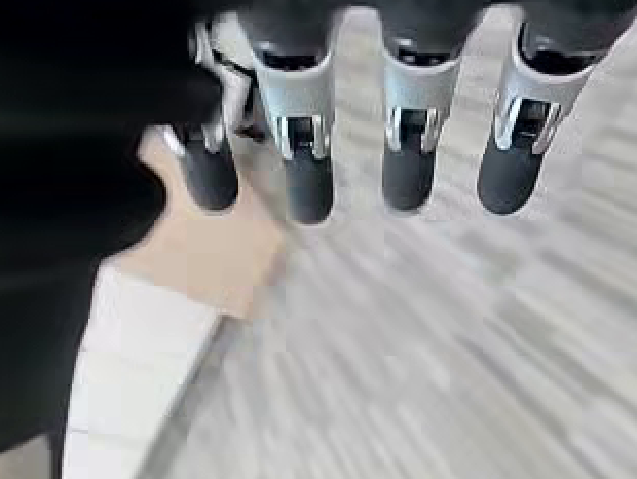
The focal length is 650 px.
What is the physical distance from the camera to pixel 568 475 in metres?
0.888

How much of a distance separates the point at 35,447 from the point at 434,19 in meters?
0.069

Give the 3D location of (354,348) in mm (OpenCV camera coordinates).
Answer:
(85, 253, 1483)

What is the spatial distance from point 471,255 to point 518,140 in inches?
45.73

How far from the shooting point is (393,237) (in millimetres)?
1533

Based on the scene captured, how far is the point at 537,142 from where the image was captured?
0.137 meters

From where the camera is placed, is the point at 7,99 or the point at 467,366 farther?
the point at 467,366

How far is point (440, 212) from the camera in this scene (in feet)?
4.639

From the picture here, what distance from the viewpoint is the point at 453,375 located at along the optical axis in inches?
45.99

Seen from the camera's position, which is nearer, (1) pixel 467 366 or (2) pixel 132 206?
(2) pixel 132 206

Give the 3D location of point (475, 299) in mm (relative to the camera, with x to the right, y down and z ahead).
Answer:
(291, 112, 1207)

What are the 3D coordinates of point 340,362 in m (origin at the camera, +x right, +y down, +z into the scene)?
(0.053, 0.293, 1.512)

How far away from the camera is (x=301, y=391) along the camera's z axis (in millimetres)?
1608

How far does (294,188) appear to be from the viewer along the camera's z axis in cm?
20.0

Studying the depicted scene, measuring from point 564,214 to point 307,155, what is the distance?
39.96 inches

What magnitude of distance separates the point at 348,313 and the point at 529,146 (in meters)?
1.439

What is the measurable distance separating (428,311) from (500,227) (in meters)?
0.213

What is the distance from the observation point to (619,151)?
1079mm

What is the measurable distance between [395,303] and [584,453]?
59.0 centimetres

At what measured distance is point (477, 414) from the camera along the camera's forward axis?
1.076m
